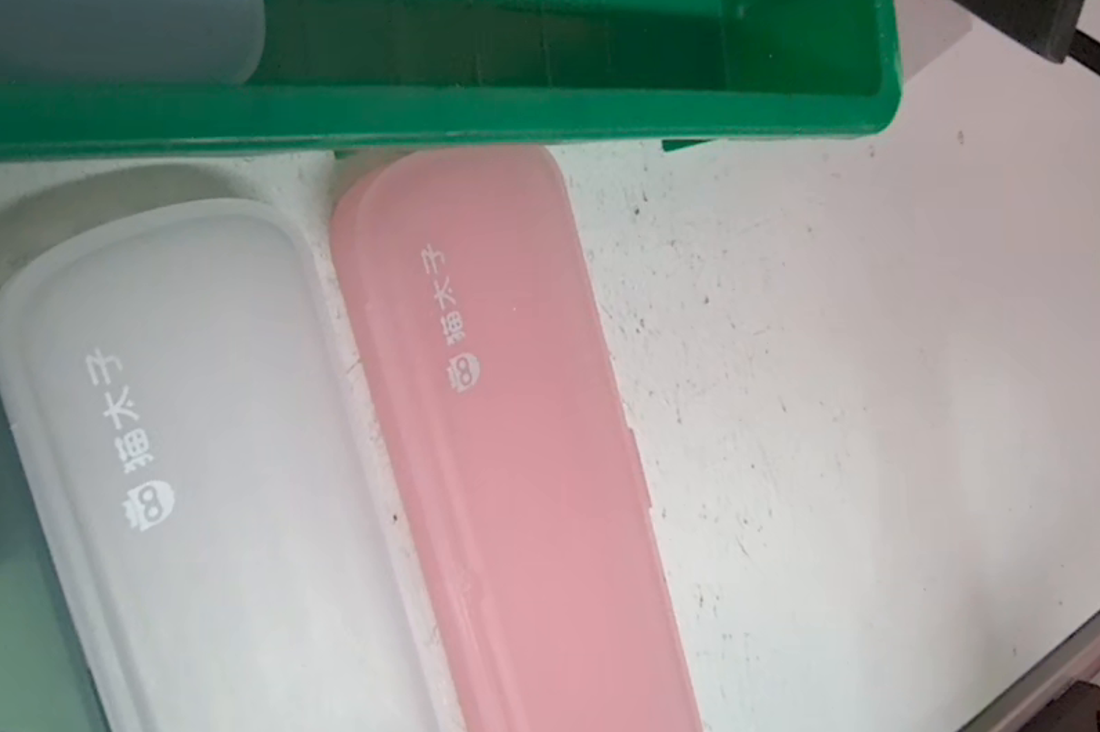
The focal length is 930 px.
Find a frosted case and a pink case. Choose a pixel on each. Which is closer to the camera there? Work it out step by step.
Frosted case: at (163, 358), depth ≈ 20.7 cm
Pink case: at (459, 247), depth ≈ 25.5 cm
Compare the depths: 20.7 < 25.5
Answer: frosted case
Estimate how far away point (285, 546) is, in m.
0.22
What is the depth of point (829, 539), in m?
0.37
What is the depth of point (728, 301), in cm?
34.4
